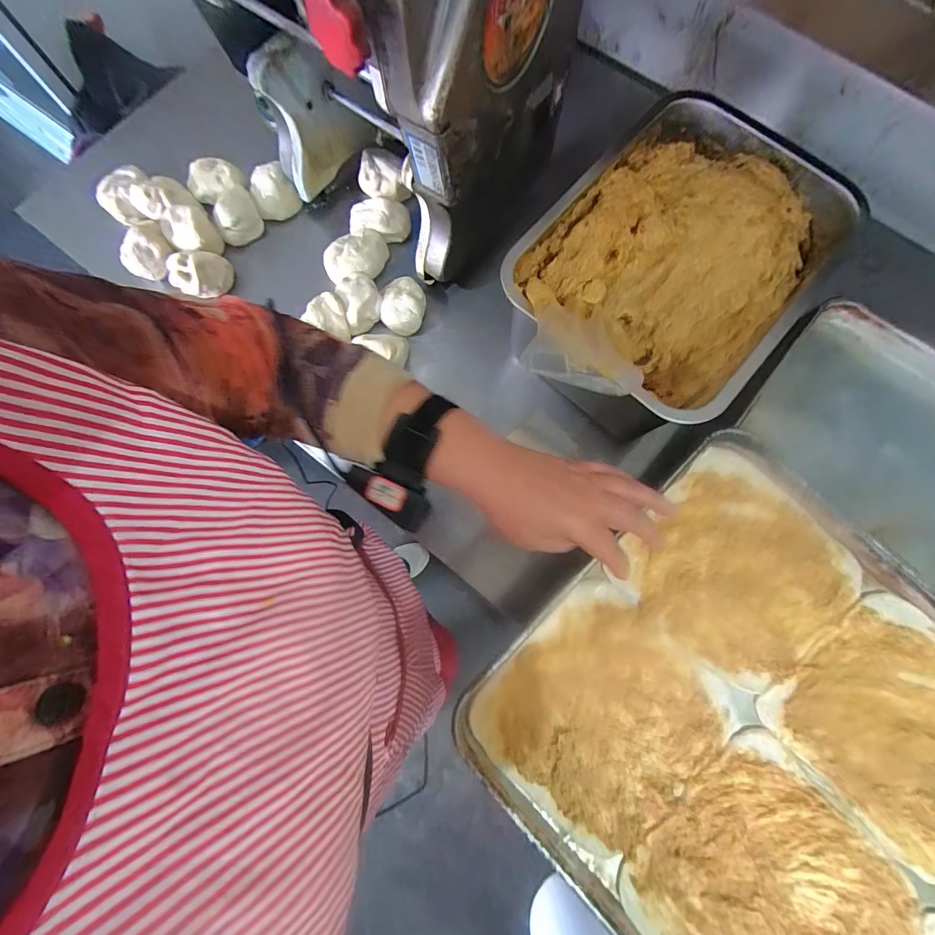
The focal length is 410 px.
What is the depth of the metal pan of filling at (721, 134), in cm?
48.5
